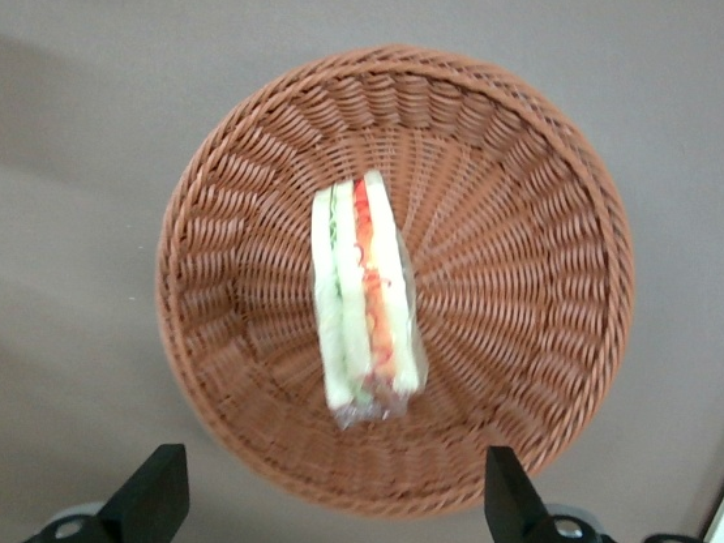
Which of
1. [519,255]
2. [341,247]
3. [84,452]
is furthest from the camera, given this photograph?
[84,452]

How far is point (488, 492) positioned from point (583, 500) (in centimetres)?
29.3

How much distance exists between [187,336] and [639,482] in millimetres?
347

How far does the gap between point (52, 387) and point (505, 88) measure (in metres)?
0.384

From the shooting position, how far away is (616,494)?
37.1cm

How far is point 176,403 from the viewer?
0.383 m

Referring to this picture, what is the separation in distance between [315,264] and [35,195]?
23.2 centimetres

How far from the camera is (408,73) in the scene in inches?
11.69

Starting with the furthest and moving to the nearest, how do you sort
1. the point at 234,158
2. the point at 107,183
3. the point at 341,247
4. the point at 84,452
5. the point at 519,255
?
the point at 84,452, the point at 107,183, the point at 519,255, the point at 234,158, the point at 341,247

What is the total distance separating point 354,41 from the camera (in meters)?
0.347

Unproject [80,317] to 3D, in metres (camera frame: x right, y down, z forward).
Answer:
(-0.209, 0.035, 0.380)

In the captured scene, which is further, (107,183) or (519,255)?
(107,183)

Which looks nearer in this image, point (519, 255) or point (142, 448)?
point (519, 255)

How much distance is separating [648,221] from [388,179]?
185 millimetres

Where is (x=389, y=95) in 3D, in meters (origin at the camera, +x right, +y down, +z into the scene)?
(0.017, -0.108, 0.314)

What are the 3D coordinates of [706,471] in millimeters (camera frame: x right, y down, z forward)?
(260, 151, 365)

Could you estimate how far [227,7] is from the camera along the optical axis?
0.349 meters

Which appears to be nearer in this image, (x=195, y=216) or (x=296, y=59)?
(x=195, y=216)

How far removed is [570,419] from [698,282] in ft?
0.473

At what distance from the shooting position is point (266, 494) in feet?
1.268

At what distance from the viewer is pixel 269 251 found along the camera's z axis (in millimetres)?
355

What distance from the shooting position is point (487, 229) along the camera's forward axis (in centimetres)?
33.6

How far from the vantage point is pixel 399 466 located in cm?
34.7
